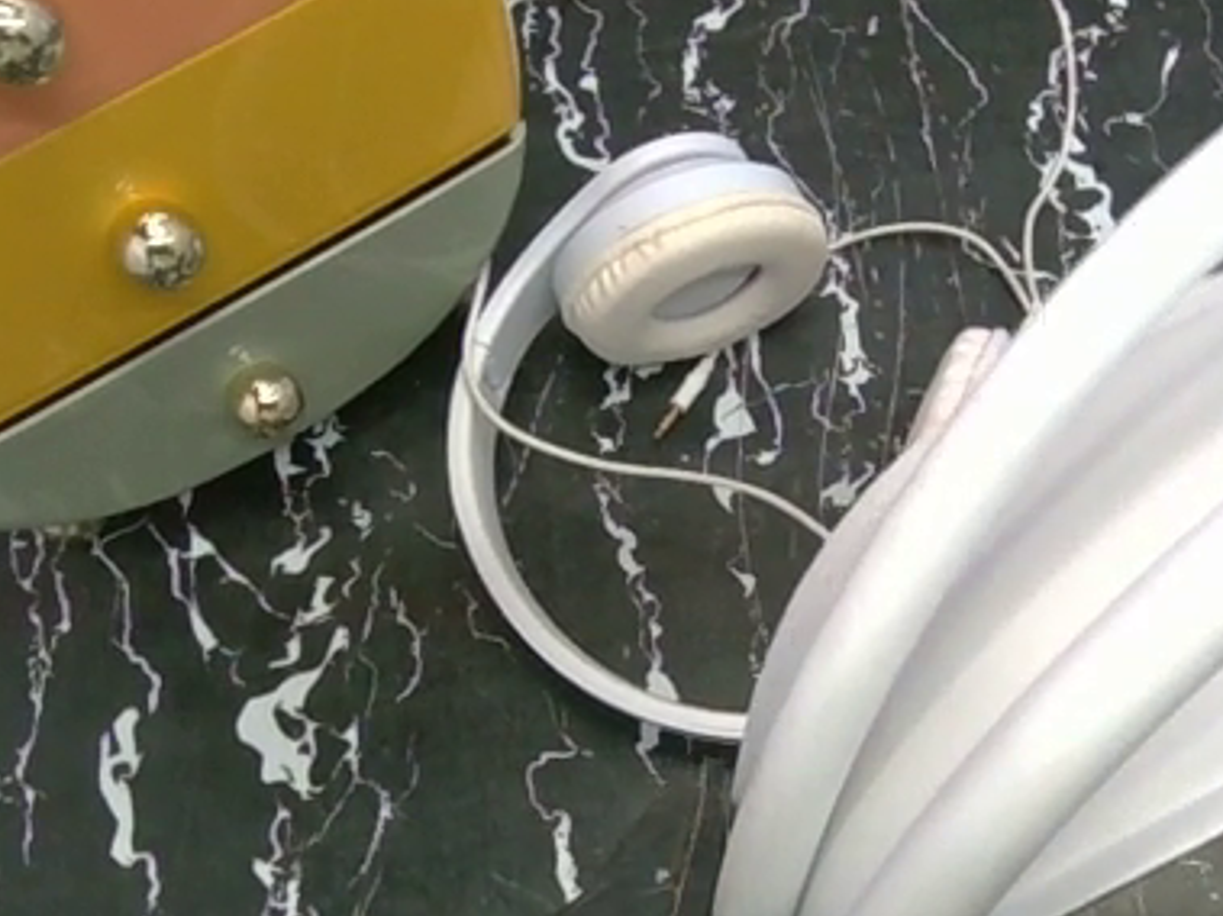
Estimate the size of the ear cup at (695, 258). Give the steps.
Actual span ≈ 8.8 cm
Endpoints: (566, 323), (808, 202)
Span in pixels = √((808 − 566)² + (323 − 202)²) = 271 px
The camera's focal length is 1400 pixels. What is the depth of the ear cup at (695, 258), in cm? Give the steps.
Depth = focal length × actual span ÷ span in pixels = 1400 × 8.8 ÷ 271 = 45.5 cm
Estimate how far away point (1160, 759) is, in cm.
8.3
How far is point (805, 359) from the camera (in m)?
0.51
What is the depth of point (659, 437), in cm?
49.3
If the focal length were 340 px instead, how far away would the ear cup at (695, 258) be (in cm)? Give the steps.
Depth = focal length × actual span ÷ span in pixels = 340 × 8.8 ÷ 271 = 11.0 cm
